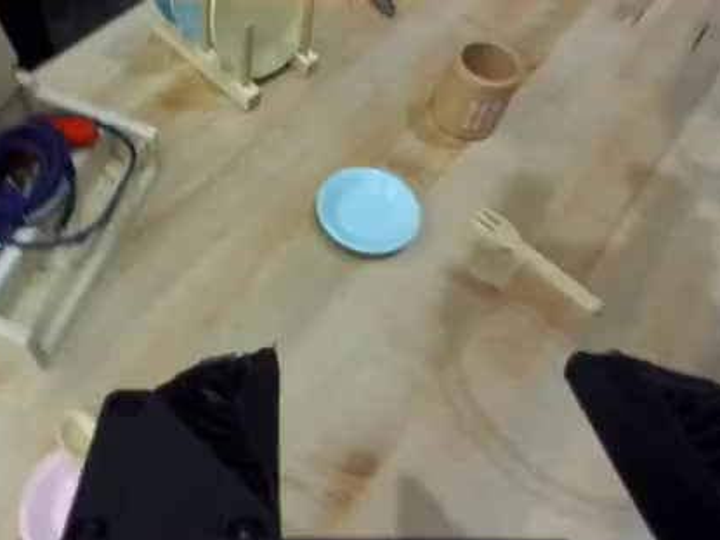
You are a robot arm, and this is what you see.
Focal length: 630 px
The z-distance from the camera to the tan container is 49.4 centimetres.
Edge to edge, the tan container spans 5.6 centimetres.
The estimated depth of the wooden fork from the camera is 47.9 centimetres.
